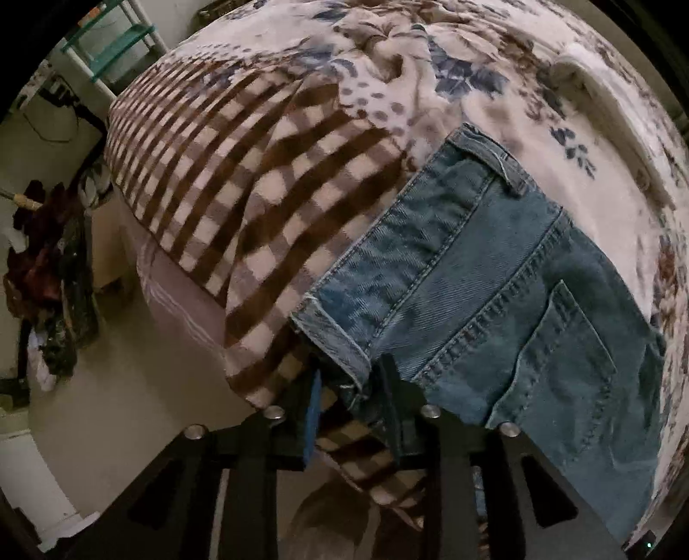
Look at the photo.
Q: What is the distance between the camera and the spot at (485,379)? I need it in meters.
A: 0.124 m
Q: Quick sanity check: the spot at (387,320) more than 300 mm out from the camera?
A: nope
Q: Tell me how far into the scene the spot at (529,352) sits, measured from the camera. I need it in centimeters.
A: 12.6 cm
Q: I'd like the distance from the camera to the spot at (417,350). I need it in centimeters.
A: 12.4 cm
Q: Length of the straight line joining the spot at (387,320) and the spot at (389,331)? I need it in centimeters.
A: 0.5 cm
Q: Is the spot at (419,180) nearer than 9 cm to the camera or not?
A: nope
